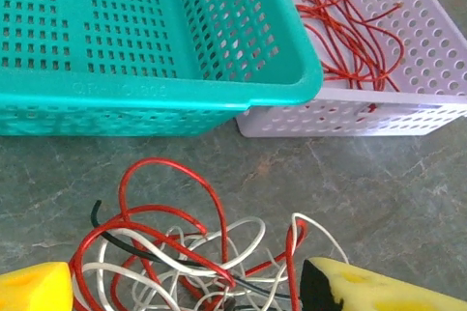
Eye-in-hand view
Measured from the fingertips in the gripper frame, the teal basket @ (129, 21) lies 5.1 centimeters left, 1.8 centimeters up and 28.5 centimeters forward.
The white basket @ (445, 84) lies to the gripper's right.
Counting only the direction the gripper points, the white basket @ (445, 84) is ahead of the jaw tips by 31.2 centimeters.
